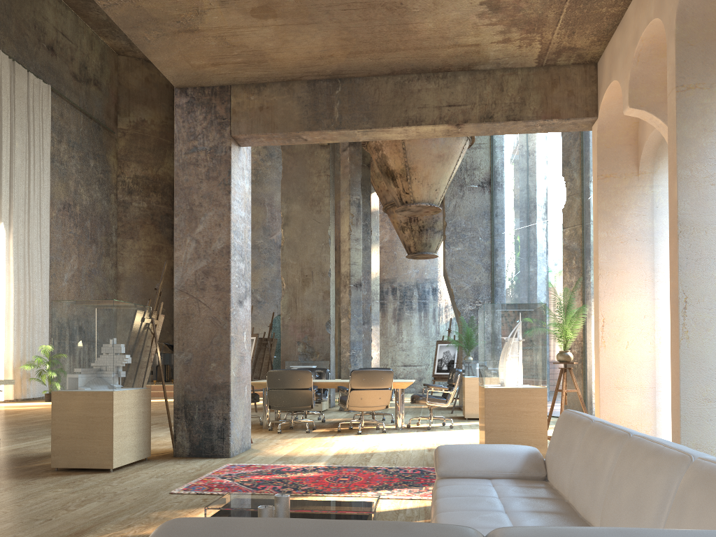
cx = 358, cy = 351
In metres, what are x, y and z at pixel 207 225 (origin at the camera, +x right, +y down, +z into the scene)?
(-1.56, -1.31, 6.37)

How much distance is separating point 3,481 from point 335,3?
15.6 ft

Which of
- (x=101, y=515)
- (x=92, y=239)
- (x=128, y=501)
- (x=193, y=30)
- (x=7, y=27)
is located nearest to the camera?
(x=101, y=515)

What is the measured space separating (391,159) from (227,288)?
5208 millimetres

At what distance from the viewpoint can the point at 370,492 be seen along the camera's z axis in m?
4.54

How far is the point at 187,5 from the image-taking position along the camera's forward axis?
4941 millimetres

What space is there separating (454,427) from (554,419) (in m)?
2.33

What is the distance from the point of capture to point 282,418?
10.8 m

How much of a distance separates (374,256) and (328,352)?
475 cm

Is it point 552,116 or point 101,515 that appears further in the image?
point 552,116

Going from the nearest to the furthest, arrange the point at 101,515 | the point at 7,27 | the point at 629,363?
1. the point at 101,515
2. the point at 629,363
3. the point at 7,27

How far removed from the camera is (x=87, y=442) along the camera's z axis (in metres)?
5.50

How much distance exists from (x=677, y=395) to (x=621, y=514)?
2.48 meters

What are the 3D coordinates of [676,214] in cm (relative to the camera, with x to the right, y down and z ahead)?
(209, -90, 403)

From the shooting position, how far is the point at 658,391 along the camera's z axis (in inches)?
964

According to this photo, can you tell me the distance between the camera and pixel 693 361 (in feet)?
13.1

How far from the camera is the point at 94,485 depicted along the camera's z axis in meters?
4.88

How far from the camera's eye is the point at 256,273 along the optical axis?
66.7ft

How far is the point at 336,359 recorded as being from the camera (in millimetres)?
20830

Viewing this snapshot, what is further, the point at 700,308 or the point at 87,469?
the point at 87,469

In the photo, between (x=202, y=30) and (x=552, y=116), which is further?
(x=552, y=116)

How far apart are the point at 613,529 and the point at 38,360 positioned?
16790mm

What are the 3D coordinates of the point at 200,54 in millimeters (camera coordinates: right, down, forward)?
(-1469, -2771, 5724)
